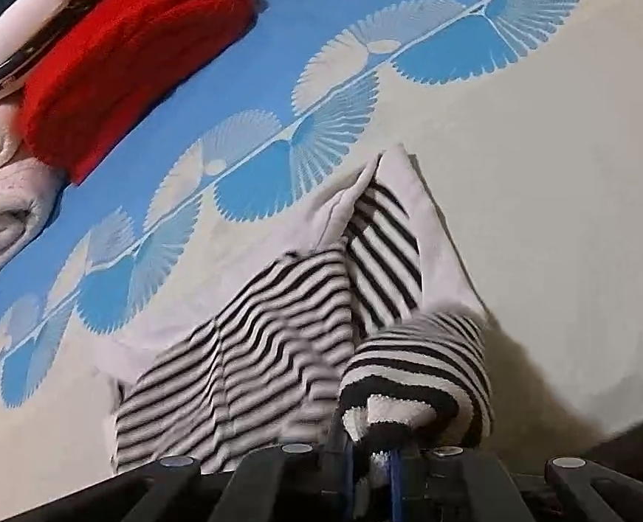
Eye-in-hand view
Which would the camera see as farther away: point (15,177) or point (587,183)? Tell me briefly. Answer: Between point (587,183) and point (15,177), the one that lies farther from the camera is point (15,177).
Which would the camera see as farther away: point (260,333) or point (620,355)? Tell me briefly. Answer: Between point (620,355) and point (260,333), the one that lies farther from the camera is point (260,333).
Which would the camera see as farther away: point (389,244) or point (103,257)? Tell me briefly. Answer: Between point (103,257) and point (389,244), the one that lies farther from the camera is point (103,257).
